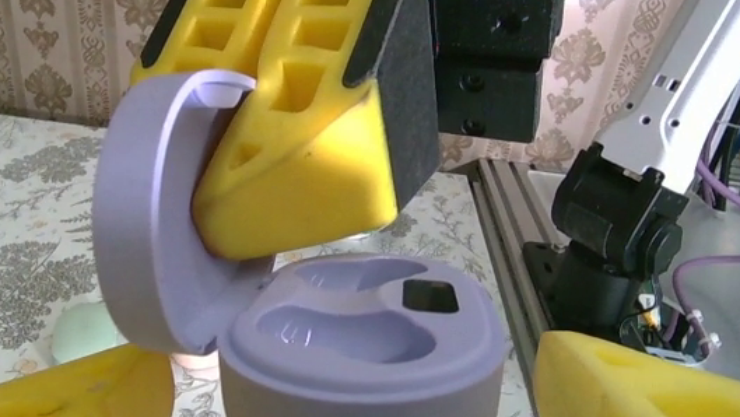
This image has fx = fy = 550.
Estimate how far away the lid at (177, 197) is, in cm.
8.1
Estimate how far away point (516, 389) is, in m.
0.399
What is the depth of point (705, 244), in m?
0.614
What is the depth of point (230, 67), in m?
0.103
